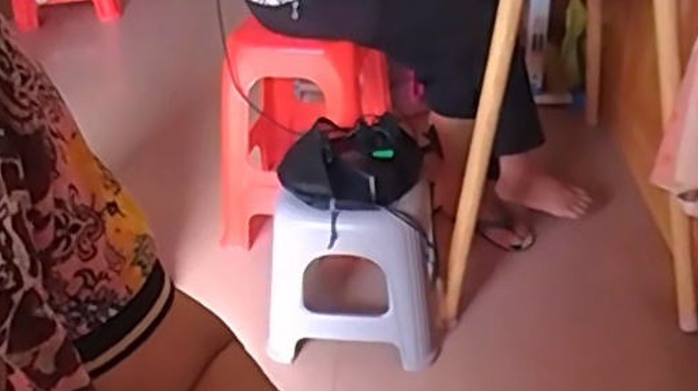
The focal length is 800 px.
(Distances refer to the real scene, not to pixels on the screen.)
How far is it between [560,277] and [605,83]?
29.44 inches

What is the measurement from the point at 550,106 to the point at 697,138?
117.9 centimetres

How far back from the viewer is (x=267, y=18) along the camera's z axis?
1584 millimetres

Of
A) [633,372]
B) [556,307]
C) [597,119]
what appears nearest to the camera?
[633,372]

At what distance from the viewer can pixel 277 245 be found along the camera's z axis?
1.45m

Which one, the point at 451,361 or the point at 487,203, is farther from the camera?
the point at 487,203

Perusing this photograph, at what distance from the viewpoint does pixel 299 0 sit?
4.992 feet

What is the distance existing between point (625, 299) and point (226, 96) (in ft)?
2.99

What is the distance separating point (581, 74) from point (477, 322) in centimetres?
94.5

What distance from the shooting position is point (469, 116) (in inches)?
63.34

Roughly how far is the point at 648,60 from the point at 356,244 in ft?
3.46

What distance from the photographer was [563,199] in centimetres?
177.4

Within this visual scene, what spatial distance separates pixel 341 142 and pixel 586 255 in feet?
2.13

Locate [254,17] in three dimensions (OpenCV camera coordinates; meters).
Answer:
(-0.187, -0.353, 1.598)

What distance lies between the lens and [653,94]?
1.93m

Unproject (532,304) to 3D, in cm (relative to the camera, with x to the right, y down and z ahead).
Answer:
(38.7, 23.0, 169.3)

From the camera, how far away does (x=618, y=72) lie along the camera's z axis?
2148 millimetres

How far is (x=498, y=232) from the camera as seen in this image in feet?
5.89

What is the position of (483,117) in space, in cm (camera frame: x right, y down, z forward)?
(23.2, -13.4, 139.0)

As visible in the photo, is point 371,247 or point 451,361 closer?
point 371,247

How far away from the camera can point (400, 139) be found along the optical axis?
4.691ft

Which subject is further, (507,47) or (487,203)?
(487,203)

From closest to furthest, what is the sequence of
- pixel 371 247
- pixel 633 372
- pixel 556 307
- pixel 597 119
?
pixel 371 247
pixel 633 372
pixel 556 307
pixel 597 119
